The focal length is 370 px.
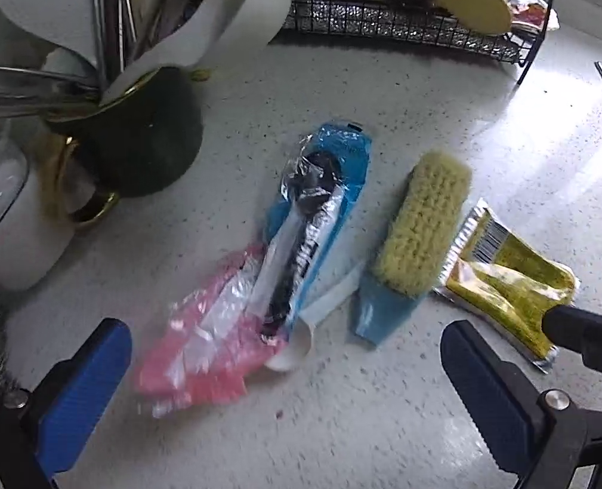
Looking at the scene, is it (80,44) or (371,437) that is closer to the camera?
(80,44)

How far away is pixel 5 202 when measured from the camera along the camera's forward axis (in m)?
0.11

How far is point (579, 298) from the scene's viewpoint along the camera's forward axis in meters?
0.17

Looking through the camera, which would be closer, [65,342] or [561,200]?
[65,342]

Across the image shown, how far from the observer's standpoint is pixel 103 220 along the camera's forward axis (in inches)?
6.93

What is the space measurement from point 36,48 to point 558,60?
394mm

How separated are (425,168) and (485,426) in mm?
140

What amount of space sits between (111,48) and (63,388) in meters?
0.14

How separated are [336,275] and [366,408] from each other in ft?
0.22

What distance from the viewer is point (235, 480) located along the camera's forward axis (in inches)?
5.41

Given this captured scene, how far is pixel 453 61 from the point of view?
8.93 inches

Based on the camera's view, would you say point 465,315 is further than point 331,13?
No

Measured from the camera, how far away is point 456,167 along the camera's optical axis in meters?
0.18

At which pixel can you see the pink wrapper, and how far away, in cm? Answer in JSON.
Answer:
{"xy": [200, 350], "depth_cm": 15.8}

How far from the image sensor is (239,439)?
0.14 meters

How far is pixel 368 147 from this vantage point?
195 mm

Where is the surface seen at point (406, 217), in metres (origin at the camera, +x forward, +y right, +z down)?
(0.172, 0.052, -0.013)

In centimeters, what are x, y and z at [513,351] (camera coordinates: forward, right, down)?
(16.7, 11.7, 6.1)
